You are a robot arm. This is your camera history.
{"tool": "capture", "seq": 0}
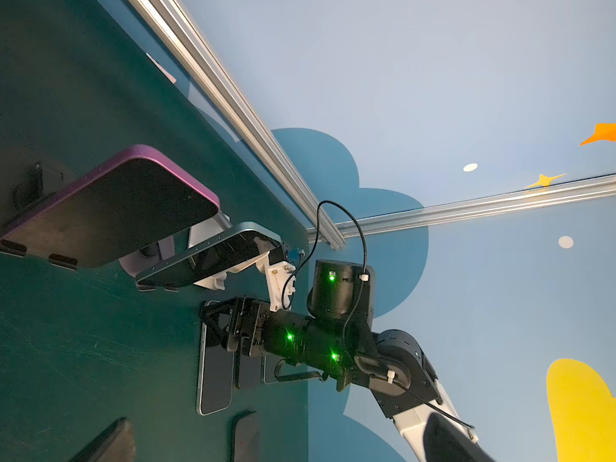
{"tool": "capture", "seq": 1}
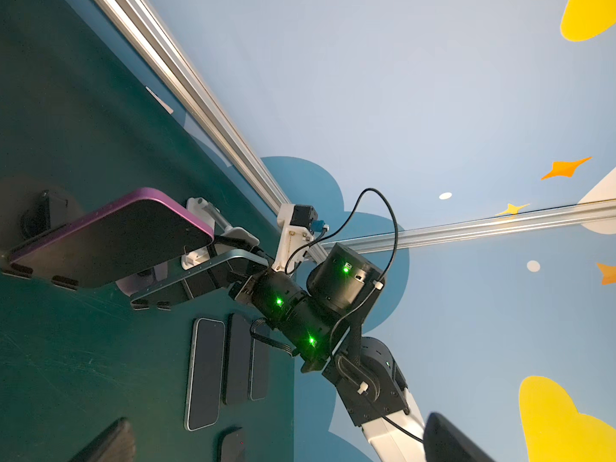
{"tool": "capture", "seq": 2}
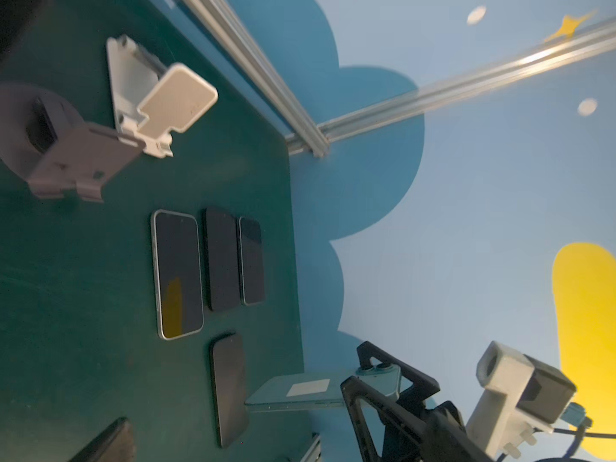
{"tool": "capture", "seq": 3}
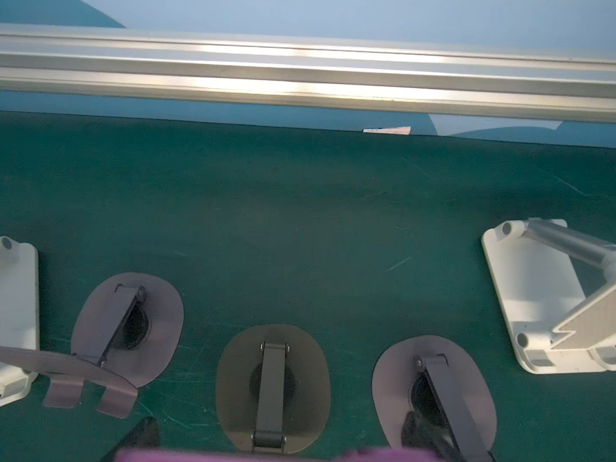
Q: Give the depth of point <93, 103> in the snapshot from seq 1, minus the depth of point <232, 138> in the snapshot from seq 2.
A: -214 mm
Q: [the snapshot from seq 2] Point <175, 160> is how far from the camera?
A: 383 mm
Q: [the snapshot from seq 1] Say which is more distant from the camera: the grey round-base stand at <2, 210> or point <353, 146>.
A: Point <353, 146>
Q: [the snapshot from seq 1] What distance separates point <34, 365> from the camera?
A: 211 mm
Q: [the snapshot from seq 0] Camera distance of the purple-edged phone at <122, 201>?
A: 166 mm
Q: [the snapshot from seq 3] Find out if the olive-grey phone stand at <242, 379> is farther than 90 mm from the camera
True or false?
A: True
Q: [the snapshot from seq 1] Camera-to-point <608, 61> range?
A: 414 mm
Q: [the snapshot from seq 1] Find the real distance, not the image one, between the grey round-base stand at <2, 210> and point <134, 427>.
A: 241 mm
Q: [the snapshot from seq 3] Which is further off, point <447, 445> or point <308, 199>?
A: Point <308, 199>
